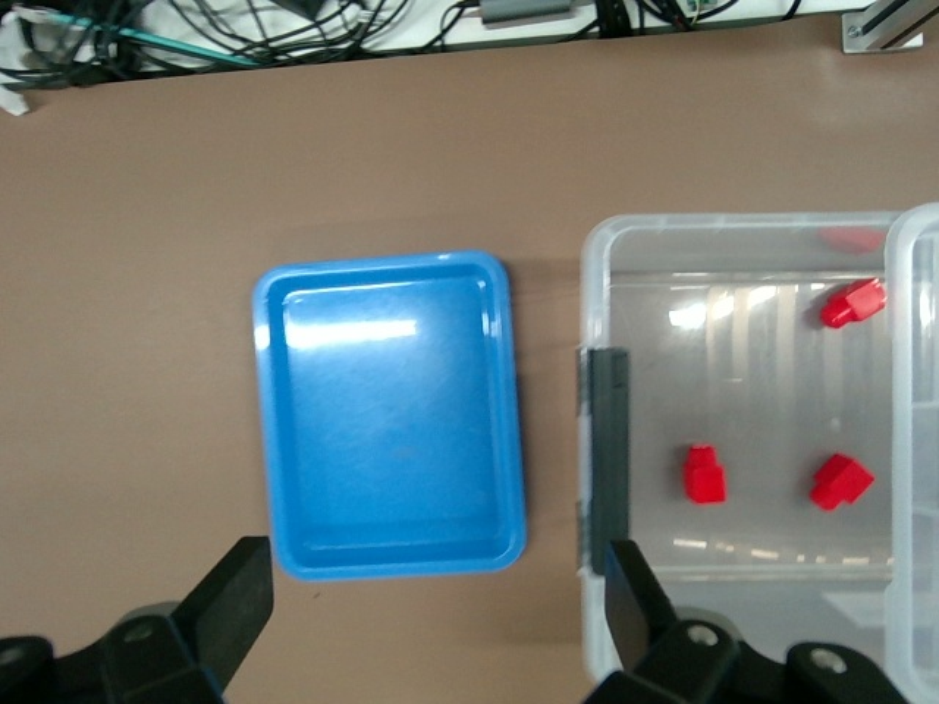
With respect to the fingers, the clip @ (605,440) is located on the right.
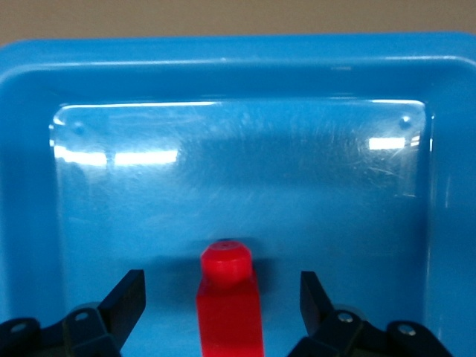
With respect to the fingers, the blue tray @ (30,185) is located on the left.
